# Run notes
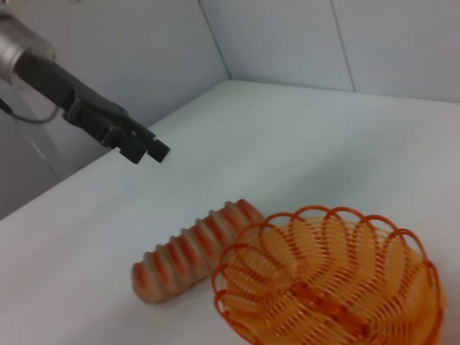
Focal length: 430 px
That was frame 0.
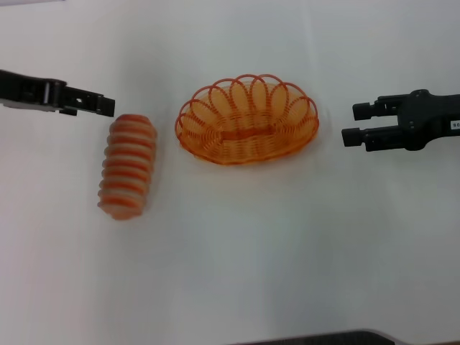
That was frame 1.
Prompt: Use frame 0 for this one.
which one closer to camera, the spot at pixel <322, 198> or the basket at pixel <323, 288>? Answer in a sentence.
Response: The basket at pixel <323, 288> sits closer.

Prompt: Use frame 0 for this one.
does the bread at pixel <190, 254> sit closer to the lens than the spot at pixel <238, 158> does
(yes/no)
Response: yes

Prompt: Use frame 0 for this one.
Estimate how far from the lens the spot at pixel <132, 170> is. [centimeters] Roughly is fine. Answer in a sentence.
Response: It's 84 cm away.

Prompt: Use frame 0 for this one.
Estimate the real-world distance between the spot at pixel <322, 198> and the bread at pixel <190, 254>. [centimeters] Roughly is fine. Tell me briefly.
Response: Somewhere around 17 cm.

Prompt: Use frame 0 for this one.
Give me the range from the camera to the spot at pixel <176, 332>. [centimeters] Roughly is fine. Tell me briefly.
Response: 43 cm or so.

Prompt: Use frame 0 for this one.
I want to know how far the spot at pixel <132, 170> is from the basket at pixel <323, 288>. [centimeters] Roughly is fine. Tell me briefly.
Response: Approximately 54 cm.

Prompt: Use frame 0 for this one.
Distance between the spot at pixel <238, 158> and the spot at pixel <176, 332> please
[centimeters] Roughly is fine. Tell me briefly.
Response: Looks like 33 cm.

